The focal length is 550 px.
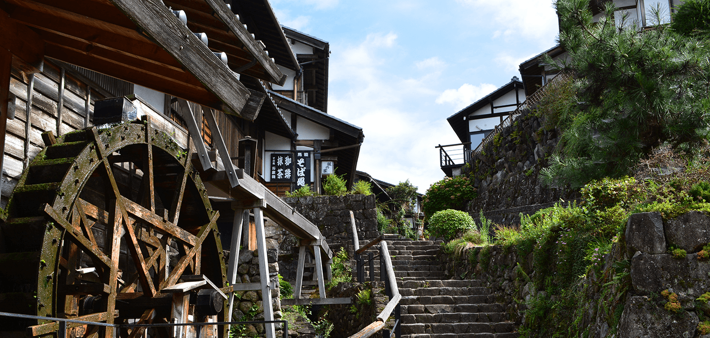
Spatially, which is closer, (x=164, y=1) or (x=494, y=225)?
(x=164, y=1)

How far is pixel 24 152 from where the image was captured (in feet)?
16.1

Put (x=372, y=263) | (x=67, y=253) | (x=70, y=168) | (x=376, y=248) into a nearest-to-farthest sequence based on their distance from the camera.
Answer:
(x=70, y=168), (x=67, y=253), (x=372, y=263), (x=376, y=248)

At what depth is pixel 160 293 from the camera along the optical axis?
5.95 meters

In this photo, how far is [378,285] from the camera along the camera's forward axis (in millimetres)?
9851

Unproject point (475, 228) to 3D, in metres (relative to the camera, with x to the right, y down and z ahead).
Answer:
(2.82, 1.40, 12.95)

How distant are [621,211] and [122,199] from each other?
530 cm

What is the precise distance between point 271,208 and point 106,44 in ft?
19.1

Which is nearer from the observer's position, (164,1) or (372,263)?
(164,1)

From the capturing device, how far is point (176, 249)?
25.8 feet

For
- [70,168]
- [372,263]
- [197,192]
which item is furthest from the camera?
[372,263]

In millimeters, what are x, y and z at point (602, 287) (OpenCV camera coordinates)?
(2555, 1218, 5716)

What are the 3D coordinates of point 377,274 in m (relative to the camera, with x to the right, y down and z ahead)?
(0.47, 2.24, 11.75)

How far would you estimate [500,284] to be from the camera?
347 inches

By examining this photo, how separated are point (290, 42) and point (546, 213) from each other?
11481mm

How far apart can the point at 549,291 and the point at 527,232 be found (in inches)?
54.5

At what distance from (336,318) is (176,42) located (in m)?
9.49

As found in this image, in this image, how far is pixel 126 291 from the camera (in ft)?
19.7

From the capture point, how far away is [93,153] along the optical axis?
5019 millimetres

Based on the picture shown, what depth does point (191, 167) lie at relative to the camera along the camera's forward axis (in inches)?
265

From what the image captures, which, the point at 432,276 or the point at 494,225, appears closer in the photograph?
the point at 432,276

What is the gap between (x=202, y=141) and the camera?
7010mm

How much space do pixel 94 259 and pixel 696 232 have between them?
18.0ft
